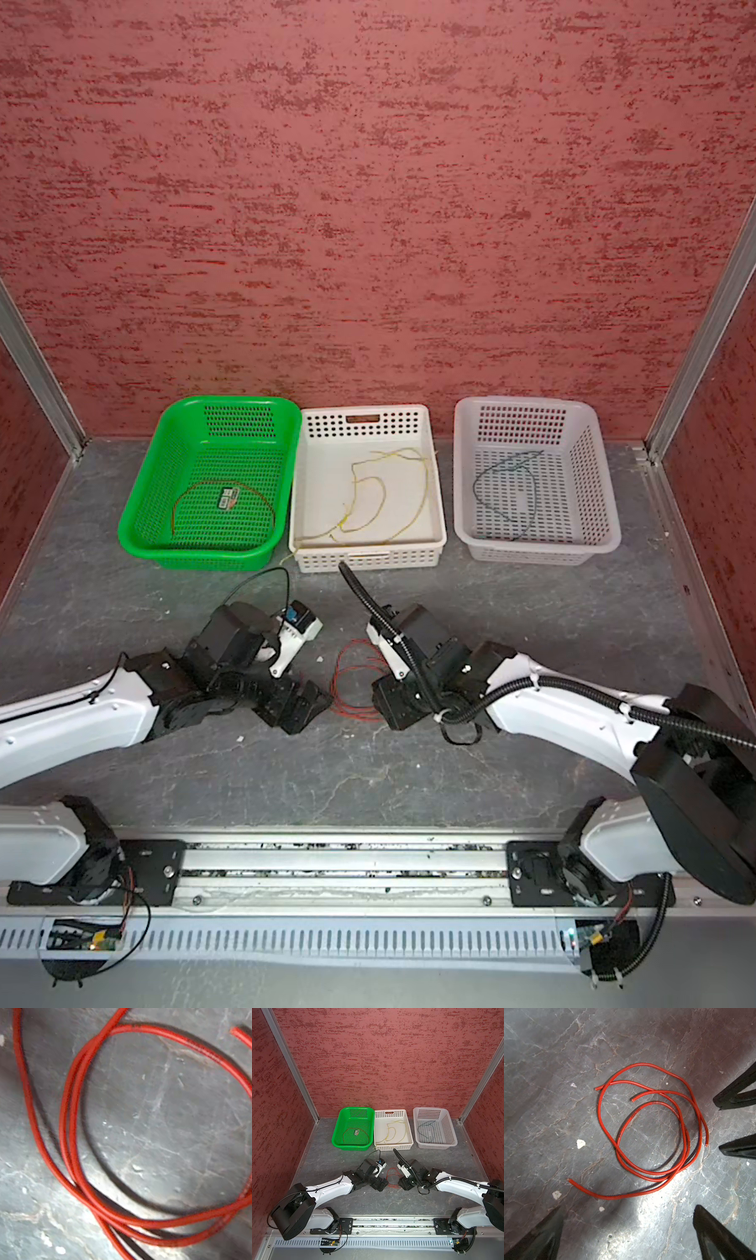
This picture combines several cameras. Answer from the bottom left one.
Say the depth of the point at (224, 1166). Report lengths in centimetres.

13.1 cm, roughly.

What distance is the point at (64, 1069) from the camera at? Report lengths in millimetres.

That's 157 mm.

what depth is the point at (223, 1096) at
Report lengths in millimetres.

Maybe 130 mm.

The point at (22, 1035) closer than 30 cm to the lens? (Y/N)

Y

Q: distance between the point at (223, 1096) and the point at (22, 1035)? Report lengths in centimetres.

It's about 9.8 cm.

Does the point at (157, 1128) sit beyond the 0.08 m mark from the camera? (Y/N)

Y

